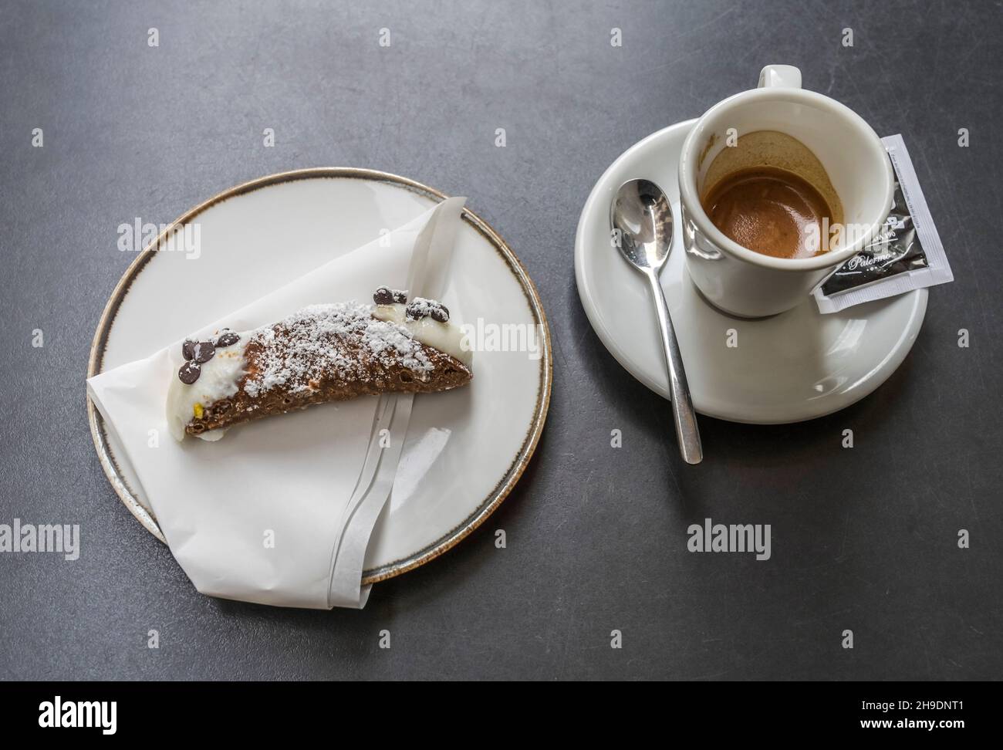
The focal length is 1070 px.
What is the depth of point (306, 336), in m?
0.389
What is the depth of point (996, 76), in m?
0.452
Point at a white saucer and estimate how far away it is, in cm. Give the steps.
Location: (764, 349)
Opposite edges: (575, 238), (869, 391)
Size in the image = sqrt((869 - 575)^2 + (391 - 238)^2) = 331 px
Real size ≈ 12.4 cm
Distance from the camera = focal length * real size / size in the image = 1070 * 12.4 / 331 = 40.1 cm
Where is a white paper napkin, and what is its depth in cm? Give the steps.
Location: (261, 464)
Opposite edges: (199, 589), (451, 198)
Size in the image = sqrt((451 - 199)^2 + (589 - 198)^2) = 465 px
Real size ≈ 16.9 cm
Distance from the camera = focal length * real size / size in the image = 1070 * 16.9 / 465 = 38.9 cm
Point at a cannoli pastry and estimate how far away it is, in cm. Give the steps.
Location: (317, 362)
Opposite edges: (170, 392), (458, 332)
Size in the image = sqrt((458 - 170)^2 + (392 - 332)^2) = 294 px
Real size ≈ 10.7 cm
Distance from the camera = focal length * real size / size in the image = 1070 * 10.7 / 294 = 38.9 cm
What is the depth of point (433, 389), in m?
0.393
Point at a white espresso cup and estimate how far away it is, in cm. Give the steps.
Location: (833, 153)
Opposite edges: (727, 312), (825, 97)
Size in the image = sqrt((825 - 727)^2 + (312 - 97)^2) = 236 px
Real size ≈ 8.1 cm
Distance from the camera = focal length * real size / size in the image = 1070 * 8.1 / 236 = 36.7 cm
